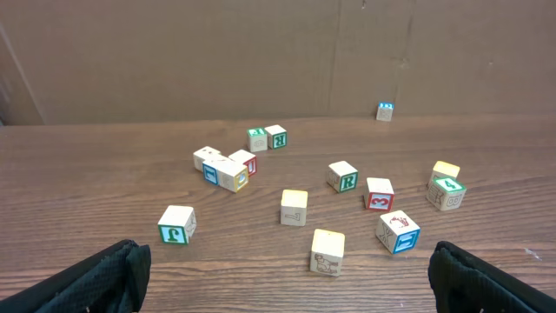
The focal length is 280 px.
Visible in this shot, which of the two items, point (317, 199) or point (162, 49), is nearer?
point (317, 199)

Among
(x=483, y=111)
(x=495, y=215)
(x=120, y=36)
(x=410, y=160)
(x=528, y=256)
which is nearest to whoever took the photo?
(x=528, y=256)

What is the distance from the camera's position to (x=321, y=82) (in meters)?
0.60

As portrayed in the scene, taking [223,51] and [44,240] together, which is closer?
[44,240]

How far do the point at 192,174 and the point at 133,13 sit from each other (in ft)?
1.13

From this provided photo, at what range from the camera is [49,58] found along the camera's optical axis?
1.874 ft

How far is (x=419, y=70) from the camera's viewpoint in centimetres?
59.3

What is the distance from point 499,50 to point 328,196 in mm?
515

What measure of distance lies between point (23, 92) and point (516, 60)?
1.06 m

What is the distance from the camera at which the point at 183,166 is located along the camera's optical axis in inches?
17.79

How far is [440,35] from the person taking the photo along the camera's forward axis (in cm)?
56.0

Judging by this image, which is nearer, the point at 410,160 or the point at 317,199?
the point at 317,199

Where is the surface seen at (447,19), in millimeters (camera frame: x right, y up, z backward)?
(329, 269, -546)

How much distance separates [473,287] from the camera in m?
0.07

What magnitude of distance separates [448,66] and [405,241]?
466 mm

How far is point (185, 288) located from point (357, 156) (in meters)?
0.33

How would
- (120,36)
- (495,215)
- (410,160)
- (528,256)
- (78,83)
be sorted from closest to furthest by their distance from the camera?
(528,256) < (495,215) < (410,160) < (120,36) < (78,83)

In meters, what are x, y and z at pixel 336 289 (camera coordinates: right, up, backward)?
(0.054, -0.126, -0.266)

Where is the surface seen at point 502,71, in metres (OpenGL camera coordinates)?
(0.483, 0.185, -0.604)

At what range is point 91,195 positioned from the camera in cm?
39.0

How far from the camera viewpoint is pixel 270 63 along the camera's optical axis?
22.76 inches

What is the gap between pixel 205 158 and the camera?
0.42 m

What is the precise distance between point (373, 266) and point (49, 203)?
1.367ft
